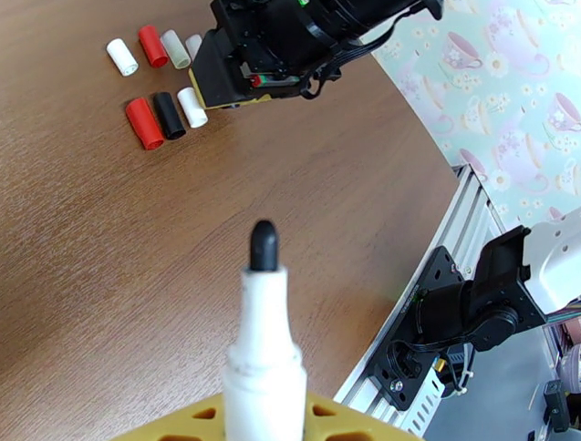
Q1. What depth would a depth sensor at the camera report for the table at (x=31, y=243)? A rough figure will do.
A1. Depth: 200 mm.

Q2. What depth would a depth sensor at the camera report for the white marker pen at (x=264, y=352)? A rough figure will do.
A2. Depth: 56 mm.

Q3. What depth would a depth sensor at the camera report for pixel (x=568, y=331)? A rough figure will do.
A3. Depth: 684 mm.

